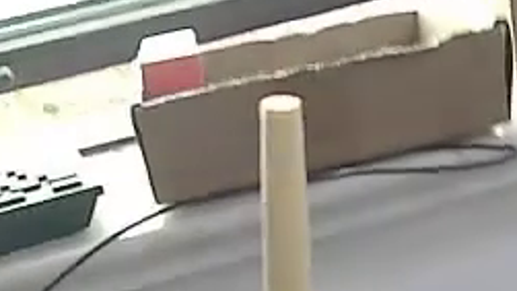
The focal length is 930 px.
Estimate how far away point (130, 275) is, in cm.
43.4
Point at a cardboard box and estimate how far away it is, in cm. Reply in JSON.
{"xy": [396, 81], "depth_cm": 43.1}
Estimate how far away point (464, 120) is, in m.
0.45
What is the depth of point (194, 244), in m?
0.43
